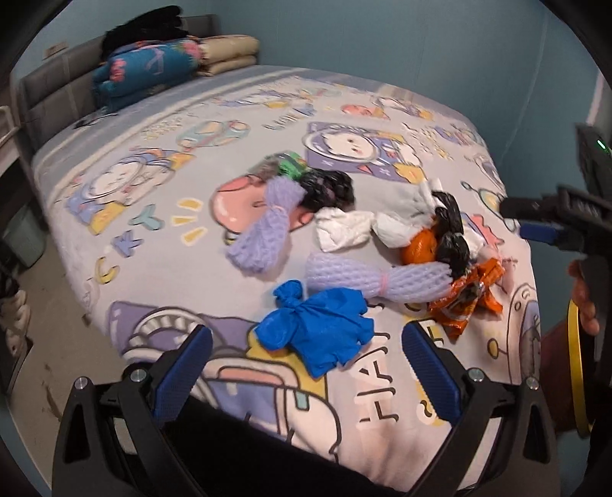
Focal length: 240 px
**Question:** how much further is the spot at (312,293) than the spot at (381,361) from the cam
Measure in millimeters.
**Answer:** 38

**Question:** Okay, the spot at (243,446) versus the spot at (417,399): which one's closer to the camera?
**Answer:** spot at (243,446)

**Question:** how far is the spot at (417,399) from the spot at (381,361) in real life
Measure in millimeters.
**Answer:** 53

